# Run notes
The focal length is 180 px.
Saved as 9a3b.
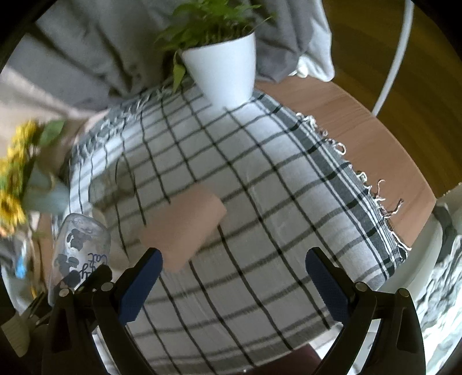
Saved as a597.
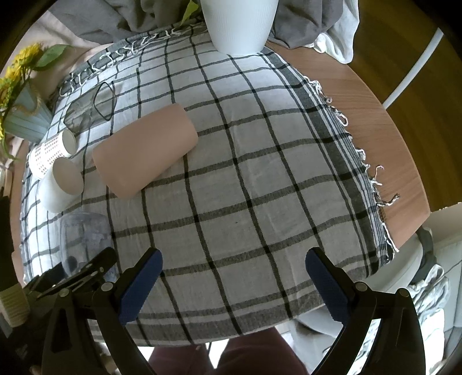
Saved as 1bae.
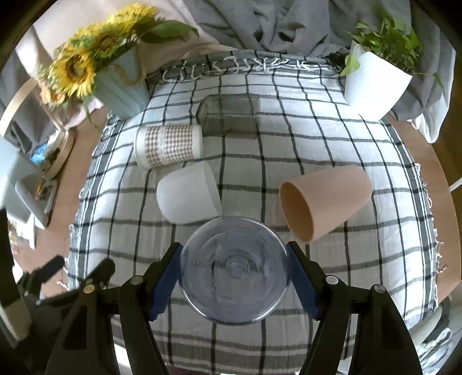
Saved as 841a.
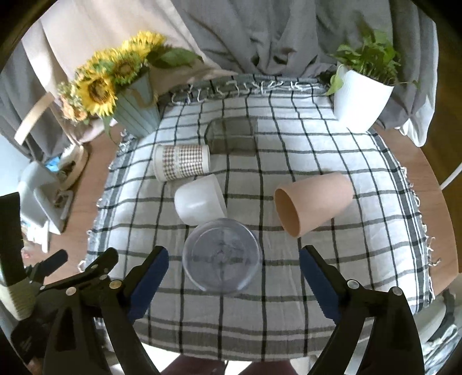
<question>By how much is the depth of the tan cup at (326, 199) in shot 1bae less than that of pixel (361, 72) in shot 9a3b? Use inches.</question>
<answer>3.5 in</answer>
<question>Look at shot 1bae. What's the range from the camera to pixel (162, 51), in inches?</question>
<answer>12.4 in</answer>
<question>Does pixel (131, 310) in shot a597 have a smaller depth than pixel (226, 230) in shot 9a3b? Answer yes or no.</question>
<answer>Yes</answer>
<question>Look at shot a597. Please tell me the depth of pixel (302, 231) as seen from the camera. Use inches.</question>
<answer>7.4 in</answer>
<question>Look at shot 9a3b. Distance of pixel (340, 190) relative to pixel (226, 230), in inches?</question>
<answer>7.3 in</answer>
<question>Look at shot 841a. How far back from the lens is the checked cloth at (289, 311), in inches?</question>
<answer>8.0 in</answer>
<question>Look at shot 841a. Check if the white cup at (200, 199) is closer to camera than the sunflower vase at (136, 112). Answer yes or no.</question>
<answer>Yes</answer>
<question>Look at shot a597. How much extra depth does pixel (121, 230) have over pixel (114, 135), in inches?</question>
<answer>1.6 in</answer>
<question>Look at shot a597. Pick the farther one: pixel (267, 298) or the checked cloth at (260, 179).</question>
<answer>The checked cloth at (260, 179)</answer>
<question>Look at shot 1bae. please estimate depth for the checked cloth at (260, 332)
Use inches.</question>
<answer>6.7 in</answer>
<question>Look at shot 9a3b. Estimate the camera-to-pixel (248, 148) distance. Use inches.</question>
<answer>11.7 in</answer>
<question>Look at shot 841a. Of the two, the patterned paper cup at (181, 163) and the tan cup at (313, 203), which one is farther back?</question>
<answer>The patterned paper cup</answer>
